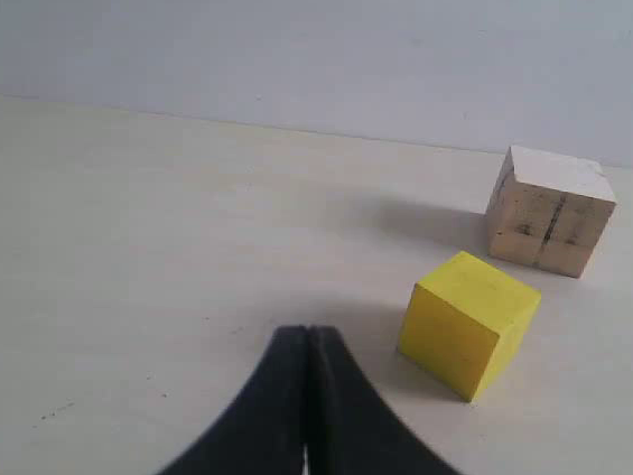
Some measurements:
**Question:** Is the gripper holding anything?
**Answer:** No, it doesn't appear to be holding anything.

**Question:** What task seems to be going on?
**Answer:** The gripper may be about to pick up or move a block, though it hasn't grasped one yet.

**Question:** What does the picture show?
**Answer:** A yellow block and a pale, wood-like block sit on a light tabletop, with a dark gripper at the bottom edge.

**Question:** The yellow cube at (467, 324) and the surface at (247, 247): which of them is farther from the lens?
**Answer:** surface at (247, 247)

